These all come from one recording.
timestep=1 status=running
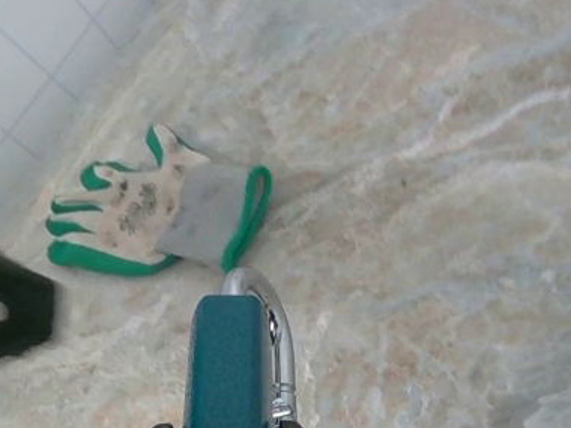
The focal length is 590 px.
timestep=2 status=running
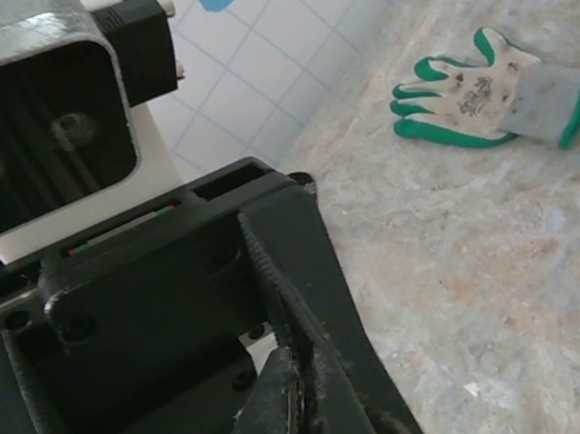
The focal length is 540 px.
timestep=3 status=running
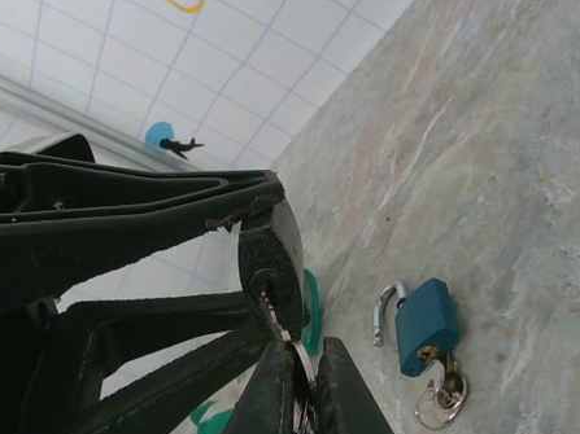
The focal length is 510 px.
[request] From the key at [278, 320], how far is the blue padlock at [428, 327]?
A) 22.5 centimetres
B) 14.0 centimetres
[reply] B) 14.0 centimetres
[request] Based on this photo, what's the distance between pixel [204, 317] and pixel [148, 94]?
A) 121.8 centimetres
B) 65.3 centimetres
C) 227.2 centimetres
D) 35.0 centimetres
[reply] B) 65.3 centimetres
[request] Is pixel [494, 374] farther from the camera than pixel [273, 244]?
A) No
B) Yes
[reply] B) Yes
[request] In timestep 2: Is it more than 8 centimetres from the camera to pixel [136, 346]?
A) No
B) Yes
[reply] B) Yes
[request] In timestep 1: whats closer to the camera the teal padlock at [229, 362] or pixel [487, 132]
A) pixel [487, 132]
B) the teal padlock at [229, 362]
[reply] B) the teal padlock at [229, 362]
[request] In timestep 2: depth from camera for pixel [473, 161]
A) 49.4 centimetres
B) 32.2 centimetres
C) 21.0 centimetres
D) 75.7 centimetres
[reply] A) 49.4 centimetres
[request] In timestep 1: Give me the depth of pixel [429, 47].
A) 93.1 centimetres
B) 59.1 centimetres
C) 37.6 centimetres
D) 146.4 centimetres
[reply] C) 37.6 centimetres
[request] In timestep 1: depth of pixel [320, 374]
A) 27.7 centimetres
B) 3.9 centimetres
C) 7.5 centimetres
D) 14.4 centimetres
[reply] A) 27.7 centimetres
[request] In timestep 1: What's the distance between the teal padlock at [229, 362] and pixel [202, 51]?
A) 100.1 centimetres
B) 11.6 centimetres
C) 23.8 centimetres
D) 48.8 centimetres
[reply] D) 48.8 centimetres
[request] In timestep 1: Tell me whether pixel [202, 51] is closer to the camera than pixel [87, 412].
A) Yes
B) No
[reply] B) No
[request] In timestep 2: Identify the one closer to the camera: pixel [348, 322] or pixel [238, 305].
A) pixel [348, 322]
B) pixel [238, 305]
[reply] A) pixel [348, 322]
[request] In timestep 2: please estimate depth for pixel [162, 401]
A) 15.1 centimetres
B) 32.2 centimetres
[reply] A) 15.1 centimetres
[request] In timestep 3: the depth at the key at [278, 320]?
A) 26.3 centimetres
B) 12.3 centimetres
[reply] B) 12.3 centimetres
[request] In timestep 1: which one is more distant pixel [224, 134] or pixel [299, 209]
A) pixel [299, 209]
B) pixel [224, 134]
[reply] B) pixel [224, 134]
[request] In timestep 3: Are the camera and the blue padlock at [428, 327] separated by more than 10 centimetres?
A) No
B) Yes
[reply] B) Yes
